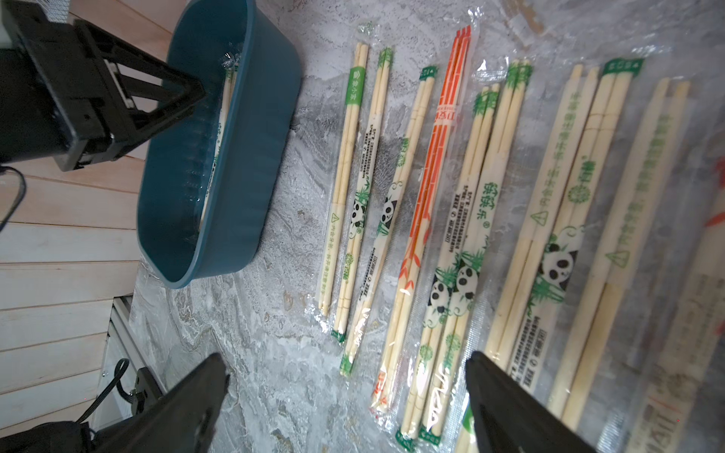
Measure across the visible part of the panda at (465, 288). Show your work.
True size ≈ 2.6 cm
Edges: (458, 315), (471, 267)
Size in the image = √((471 - 458)² + (315 - 267)²) = 50 px
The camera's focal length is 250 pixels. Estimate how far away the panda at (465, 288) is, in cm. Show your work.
Depth = focal length × true size / size in the image = 250 × 2.6 / 50 = 13.0 cm
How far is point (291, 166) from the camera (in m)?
0.241
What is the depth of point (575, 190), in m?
0.119
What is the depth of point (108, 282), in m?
0.511
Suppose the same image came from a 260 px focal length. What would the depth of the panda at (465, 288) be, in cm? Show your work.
Depth = focal length × true size / size in the image = 260 × 2.6 / 50 = 13.5 cm
